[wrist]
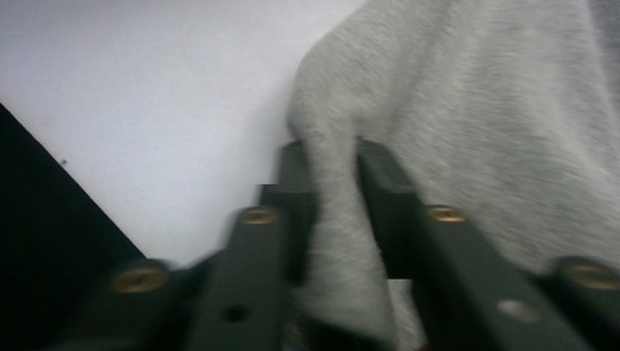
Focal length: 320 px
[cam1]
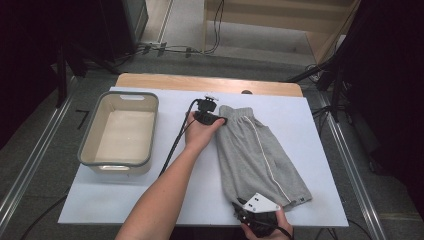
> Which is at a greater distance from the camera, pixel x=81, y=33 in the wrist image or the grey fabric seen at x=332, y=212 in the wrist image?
pixel x=81, y=33 in the wrist image
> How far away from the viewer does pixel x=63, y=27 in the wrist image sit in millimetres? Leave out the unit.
139
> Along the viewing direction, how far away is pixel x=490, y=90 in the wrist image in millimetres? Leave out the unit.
128
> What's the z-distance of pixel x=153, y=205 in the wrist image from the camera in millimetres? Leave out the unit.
108
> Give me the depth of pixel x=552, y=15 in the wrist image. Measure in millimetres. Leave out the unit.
162
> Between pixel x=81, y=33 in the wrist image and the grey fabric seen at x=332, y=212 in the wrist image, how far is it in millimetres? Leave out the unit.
139
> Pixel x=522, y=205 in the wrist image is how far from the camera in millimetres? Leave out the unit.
100
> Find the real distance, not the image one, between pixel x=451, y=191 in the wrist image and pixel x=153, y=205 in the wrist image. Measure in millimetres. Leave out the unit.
99
